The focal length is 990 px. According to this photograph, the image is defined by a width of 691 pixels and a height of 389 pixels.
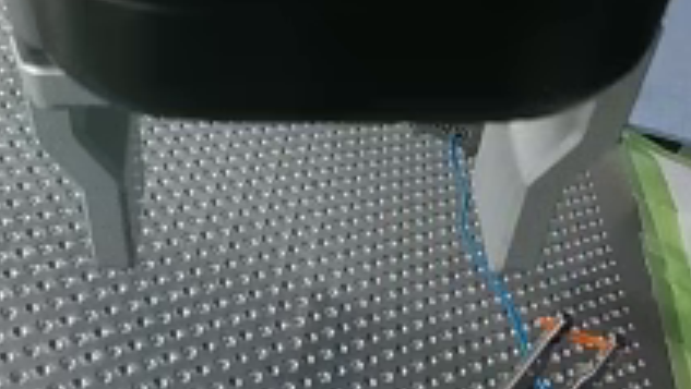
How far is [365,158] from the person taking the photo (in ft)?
2.658

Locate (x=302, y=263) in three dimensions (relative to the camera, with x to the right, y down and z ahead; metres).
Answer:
(-0.028, 0.046, 0.665)

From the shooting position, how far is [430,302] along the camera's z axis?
68.7cm

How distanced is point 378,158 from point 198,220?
0.690 ft

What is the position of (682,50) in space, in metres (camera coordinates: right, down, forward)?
(0.395, -0.170, 1.226)

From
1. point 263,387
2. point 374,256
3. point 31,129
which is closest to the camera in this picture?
point 263,387

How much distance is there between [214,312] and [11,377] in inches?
5.40

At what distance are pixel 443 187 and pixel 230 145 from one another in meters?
0.186

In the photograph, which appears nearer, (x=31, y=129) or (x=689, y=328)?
(x=31, y=129)

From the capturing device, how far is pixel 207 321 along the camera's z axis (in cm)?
58.0

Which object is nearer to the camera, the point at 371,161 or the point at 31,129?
the point at 31,129

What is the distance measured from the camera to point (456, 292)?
709 millimetres

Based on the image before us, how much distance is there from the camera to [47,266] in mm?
561

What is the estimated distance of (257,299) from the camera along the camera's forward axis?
615 mm

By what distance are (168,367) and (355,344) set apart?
13.0 cm

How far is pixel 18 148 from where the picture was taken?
0.637 metres

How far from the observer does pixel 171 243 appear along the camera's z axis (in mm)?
626
